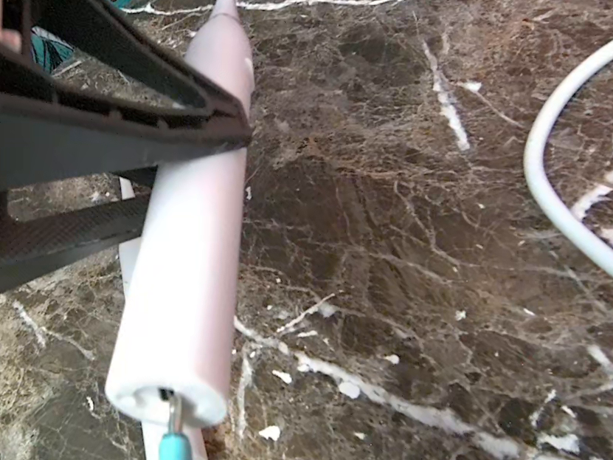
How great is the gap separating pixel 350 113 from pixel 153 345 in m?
0.233

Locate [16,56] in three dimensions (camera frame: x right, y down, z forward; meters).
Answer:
(-0.050, -0.028, 0.076)

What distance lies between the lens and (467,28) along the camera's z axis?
0.319 metres

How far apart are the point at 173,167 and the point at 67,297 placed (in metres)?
0.190

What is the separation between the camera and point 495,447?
19.5 cm

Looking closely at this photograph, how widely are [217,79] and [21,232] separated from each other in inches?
2.84

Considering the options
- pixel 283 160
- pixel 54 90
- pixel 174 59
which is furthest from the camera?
pixel 283 160

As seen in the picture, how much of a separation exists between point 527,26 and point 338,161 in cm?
12.1

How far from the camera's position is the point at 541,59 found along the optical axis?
0.293 metres

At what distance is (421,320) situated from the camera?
0.739ft

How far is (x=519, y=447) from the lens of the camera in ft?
0.636

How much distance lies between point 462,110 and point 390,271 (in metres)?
0.095

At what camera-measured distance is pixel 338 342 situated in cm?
22.5

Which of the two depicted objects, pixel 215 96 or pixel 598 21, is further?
pixel 598 21

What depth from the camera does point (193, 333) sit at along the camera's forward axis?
0.313 feet

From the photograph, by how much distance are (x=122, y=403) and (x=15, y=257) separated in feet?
0.137

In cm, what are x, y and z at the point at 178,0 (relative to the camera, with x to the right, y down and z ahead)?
(-11.7, -19.6, 43.9)

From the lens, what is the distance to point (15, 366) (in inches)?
9.87

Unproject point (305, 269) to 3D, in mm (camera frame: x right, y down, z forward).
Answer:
(-3, 18, 250)

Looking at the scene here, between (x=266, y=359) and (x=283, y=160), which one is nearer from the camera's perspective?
(x=266, y=359)

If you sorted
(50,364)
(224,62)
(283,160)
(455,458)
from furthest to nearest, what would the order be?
(283,160) > (50,364) > (455,458) > (224,62)

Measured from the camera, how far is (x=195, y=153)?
0.394ft
